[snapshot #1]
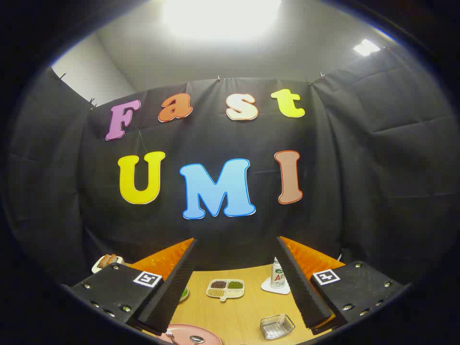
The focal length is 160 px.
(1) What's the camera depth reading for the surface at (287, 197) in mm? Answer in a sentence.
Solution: In camera coordinates, the surface at (287, 197) has a depth of 751 millimetres.
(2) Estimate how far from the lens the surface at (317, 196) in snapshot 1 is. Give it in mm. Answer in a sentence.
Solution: From the lens, the surface at (317, 196) in snapshot 1 is about 759 millimetres away.
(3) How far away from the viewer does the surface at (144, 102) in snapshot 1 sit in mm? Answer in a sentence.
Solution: The distance from the camera to the surface at (144, 102) in snapshot 1 is 798 millimetres.
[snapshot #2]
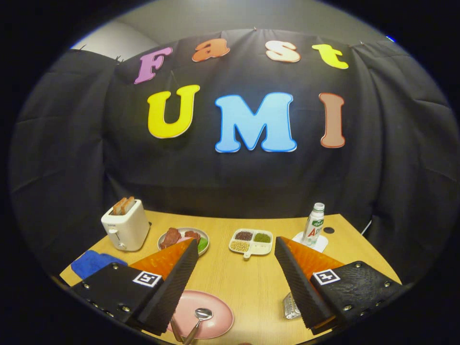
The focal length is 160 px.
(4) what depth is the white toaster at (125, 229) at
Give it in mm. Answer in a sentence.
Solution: The z-distance from the camera to the white toaster at (125, 229) is 415 millimetres.
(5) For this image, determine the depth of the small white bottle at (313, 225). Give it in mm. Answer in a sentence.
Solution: The small white bottle at (313, 225) lies at roughly 451 millimetres from the camera.
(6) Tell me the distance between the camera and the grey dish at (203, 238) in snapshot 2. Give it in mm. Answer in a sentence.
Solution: The depth of the grey dish at (203, 238) in snapshot 2 is 549 millimetres.
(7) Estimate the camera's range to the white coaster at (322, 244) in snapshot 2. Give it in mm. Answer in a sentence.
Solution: Looking through the camera, the white coaster at (322, 244) in snapshot 2 is about 460 millimetres away.
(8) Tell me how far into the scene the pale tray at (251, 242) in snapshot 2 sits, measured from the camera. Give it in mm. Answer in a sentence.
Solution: The pale tray at (251, 242) in snapshot 2 sits 532 millimetres from the camera.
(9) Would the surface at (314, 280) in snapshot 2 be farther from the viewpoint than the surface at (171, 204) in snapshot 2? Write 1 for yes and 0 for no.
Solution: 0
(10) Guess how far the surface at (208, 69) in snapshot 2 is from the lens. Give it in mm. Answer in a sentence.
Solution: Along the camera's viewing axis, the surface at (208, 69) in snapshot 2 is 616 millimetres out.
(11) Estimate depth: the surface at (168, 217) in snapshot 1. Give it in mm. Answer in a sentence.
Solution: Looking through the camera, the surface at (168, 217) in snapshot 1 is about 715 millimetres away.
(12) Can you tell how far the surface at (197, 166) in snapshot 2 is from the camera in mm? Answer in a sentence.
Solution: Seen from the camera, the surface at (197, 166) in snapshot 2 lies at a depth of 733 millimetres.
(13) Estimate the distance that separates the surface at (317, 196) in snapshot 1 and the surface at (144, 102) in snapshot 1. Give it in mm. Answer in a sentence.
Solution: A straight line from the surface at (317, 196) in snapshot 1 to the surface at (144, 102) in snapshot 1 would be 1219 millimetres long.
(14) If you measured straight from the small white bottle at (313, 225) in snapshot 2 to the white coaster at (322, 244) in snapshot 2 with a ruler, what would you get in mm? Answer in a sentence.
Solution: Taking depth into account, the small white bottle at (313, 225) in snapshot 2 and the white coaster at (322, 244) in snapshot 2 are 121 millimetres apart.
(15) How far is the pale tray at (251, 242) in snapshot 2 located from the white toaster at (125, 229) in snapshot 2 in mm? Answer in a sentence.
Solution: The 3D distance between the pale tray at (251, 242) in snapshot 2 and the white toaster at (125, 229) in snapshot 2 comes to 462 millimetres.
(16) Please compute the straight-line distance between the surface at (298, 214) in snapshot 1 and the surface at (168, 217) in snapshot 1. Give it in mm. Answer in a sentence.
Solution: The surface at (298, 214) in snapshot 1 and the surface at (168, 217) in snapshot 1 are 672 millimetres apart.
